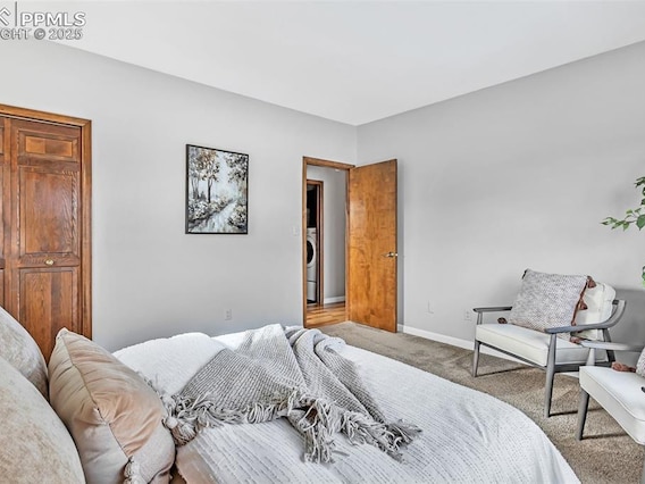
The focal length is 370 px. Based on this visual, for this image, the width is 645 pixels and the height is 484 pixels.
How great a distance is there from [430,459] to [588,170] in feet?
10.3

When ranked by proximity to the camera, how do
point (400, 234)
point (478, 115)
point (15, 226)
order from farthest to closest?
point (400, 234)
point (478, 115)
point (15, 226)

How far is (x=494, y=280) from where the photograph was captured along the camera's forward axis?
12.6ft

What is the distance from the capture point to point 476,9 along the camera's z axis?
8.29ft

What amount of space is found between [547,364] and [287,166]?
321 centimetres

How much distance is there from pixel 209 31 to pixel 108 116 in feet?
3.95

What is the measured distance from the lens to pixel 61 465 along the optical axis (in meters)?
0.60

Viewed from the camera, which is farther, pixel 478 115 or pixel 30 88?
pixel 478 115

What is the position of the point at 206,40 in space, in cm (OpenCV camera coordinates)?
(-90, -156, 286)

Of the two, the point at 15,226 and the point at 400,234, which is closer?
the point at 15,226

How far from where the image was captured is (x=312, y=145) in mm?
4725

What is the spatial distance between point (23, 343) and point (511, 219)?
3820 millimetres

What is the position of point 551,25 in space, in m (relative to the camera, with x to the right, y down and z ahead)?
(1.63, -1.54, 2.74)

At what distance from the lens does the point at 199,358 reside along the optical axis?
1.67m

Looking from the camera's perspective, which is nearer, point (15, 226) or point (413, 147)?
point (15, 226)

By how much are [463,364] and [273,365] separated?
2474 mm

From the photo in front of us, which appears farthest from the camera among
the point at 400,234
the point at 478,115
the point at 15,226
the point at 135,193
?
the point at 400,234

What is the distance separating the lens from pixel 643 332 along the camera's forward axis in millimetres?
2985

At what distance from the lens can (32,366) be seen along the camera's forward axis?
3.51 feet

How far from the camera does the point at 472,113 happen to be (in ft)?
13.1

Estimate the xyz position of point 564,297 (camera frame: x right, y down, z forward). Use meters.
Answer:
(1.81, 0.41, 2.88)

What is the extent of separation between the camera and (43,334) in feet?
9.43

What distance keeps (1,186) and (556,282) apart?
4288 mm
